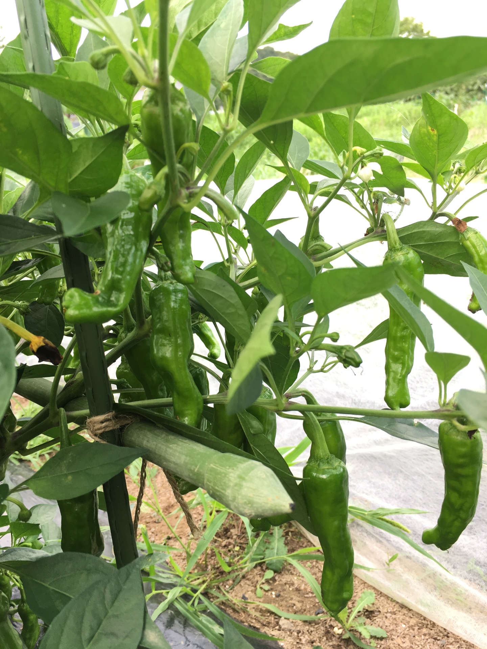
Next: overall length of the small green pepper near (397, 324). Use mm. No need to be exact. Tell me briefly.
Somewhere around 112 millimetres.
The hanging pepper near (330, 516) — real length (mm)? No need to be exact. Answer in a sentence.
It's 112 millimetres long.
What distance is the small green pepper near (397, 324) from the camera at (mm)? No need to be exact. Answer in a sentence.
I'd say 452 millimetres.
Can you estimate how wide the hanging pepper near (330, 516) actually is (mm)? No need to be exact. Tell me briefly.
Something like 21 millimetres.
